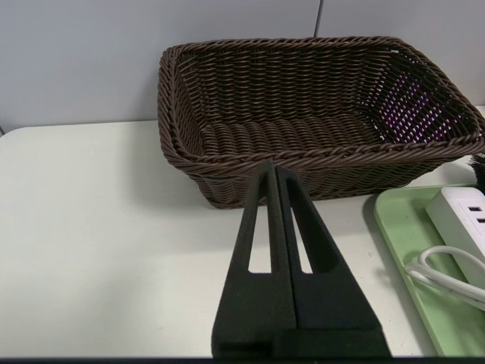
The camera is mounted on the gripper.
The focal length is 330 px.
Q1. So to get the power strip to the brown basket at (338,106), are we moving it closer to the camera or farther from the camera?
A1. farther

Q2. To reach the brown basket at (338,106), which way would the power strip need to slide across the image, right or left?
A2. left

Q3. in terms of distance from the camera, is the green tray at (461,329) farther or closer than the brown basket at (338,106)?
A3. closer

